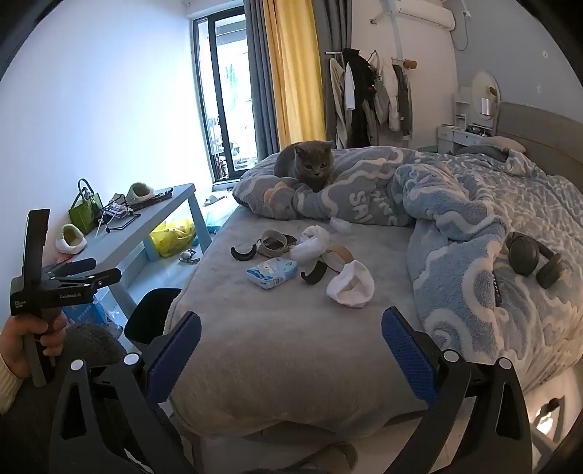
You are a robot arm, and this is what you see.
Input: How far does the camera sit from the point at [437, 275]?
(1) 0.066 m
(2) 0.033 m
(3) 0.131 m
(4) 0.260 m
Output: 4
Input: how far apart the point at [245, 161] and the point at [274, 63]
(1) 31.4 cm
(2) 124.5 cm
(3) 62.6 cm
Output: 2
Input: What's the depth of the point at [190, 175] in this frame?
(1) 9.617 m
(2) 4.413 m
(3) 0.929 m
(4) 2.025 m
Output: 4
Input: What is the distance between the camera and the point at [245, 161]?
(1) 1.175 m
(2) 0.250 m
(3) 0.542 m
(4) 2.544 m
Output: 4
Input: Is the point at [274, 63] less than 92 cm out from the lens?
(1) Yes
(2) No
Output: 2
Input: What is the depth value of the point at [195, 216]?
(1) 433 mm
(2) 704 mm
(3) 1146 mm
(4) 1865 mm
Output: 3
